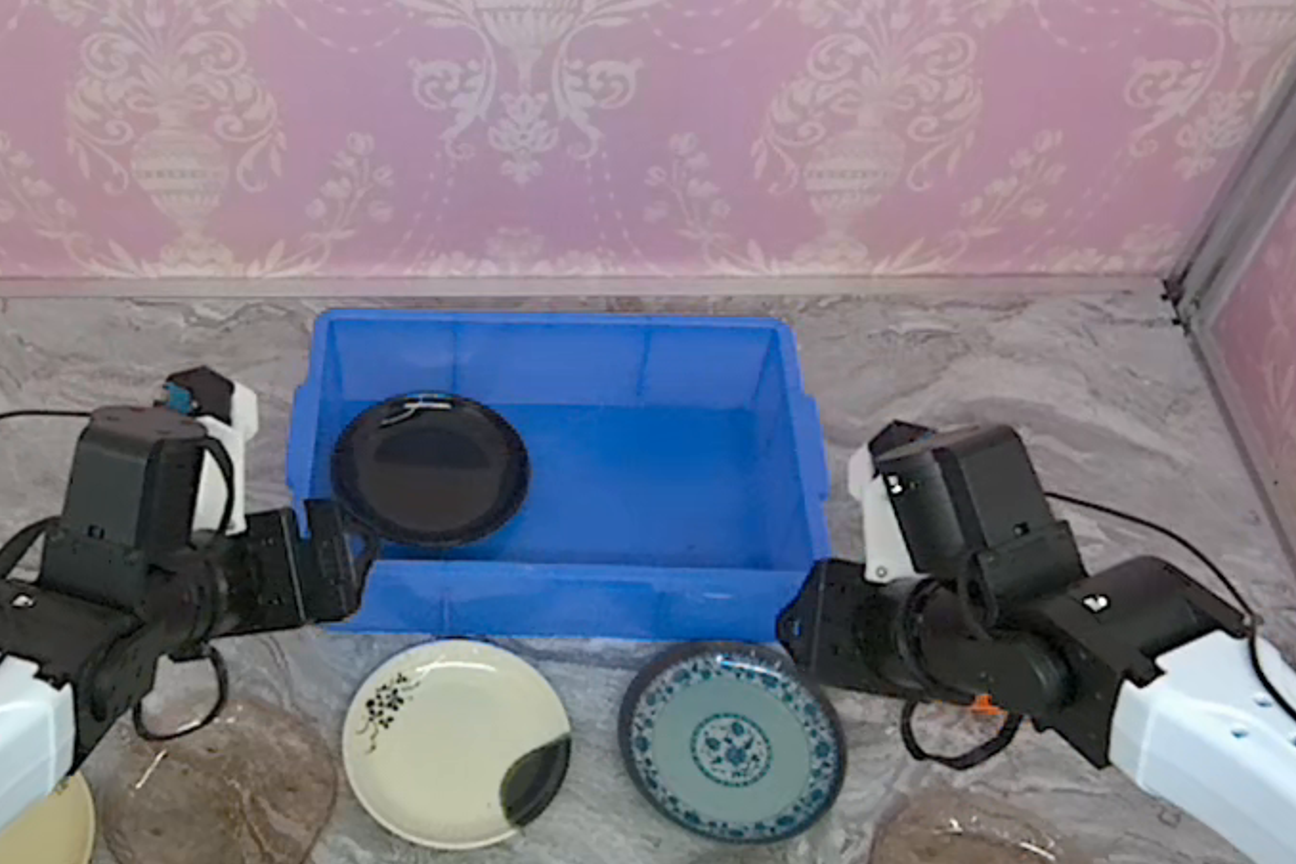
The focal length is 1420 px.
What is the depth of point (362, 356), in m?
1.13
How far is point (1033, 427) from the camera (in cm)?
114.5
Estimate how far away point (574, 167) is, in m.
1.17
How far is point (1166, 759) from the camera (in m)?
0.55
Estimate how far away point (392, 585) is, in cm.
101.9
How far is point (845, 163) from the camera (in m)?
1.17
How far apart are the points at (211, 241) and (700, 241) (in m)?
0.43
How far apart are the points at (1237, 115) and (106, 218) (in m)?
0.93
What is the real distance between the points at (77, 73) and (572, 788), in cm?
65.6
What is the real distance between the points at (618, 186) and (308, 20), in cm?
29.7
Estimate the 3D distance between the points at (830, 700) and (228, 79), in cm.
64.5
